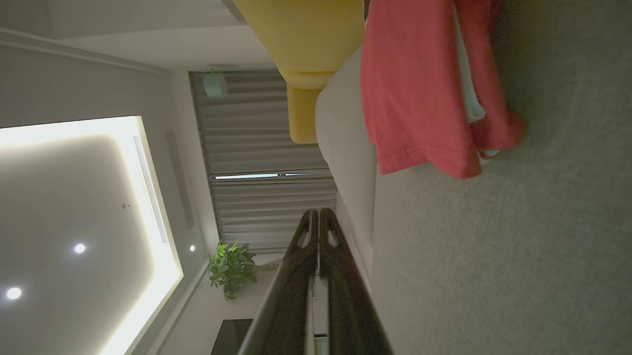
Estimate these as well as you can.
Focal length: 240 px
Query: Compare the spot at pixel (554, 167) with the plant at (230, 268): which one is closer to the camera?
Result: The spot at pixel (554, 167), it seems.
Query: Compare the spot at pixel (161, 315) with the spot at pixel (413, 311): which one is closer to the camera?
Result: The spot at pixel (413, 311), it seems.
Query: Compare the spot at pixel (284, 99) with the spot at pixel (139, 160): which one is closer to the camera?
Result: The spot at pixel (139, 160), it seems.
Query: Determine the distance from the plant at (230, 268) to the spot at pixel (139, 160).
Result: Around 1.76 meters.
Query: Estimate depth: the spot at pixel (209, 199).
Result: 3.91 meters or so.
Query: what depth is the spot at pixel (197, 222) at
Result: The camera is 4.00 meters from the spot at pixel (197, 222).
